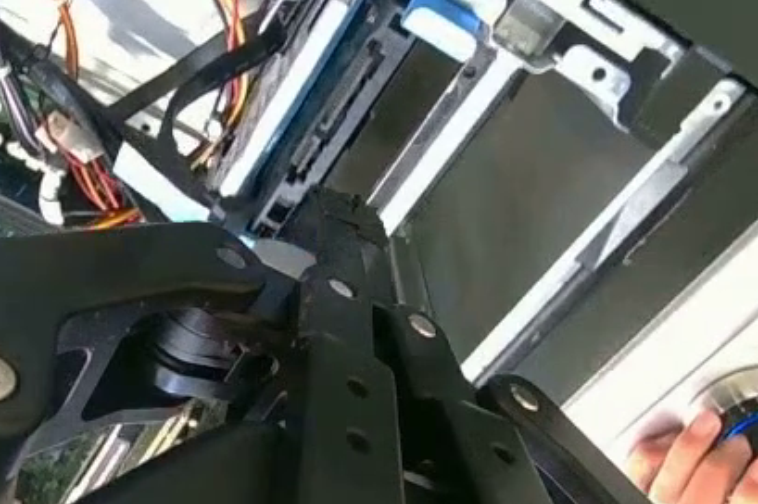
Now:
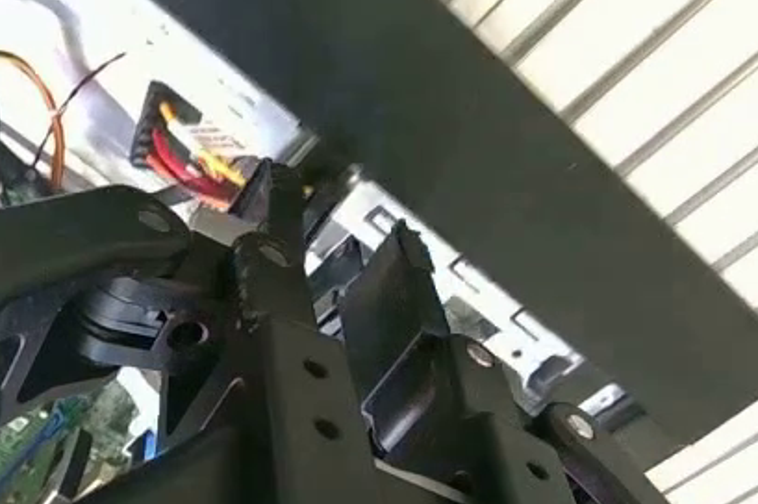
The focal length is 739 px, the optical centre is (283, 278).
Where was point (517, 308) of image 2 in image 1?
out of view
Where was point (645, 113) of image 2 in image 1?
out of view
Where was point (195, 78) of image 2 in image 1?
out of view
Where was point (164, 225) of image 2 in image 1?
on the gripper
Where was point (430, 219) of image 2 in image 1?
out of view
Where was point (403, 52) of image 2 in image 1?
out of view
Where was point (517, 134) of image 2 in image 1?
out of view
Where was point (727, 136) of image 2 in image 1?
out of view
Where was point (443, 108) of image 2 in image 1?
out of view
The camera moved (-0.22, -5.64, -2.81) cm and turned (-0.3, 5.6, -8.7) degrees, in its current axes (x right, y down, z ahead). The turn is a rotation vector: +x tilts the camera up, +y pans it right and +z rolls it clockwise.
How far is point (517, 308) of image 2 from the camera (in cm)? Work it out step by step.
Same point in image 1: out of view, so can't triangulate
Depth by eye ~ 17.7 cm
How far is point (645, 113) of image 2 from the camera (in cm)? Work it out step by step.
Same point in image 1: out of view, so can't triangulate
Depth by eye ~ 32.4 cm
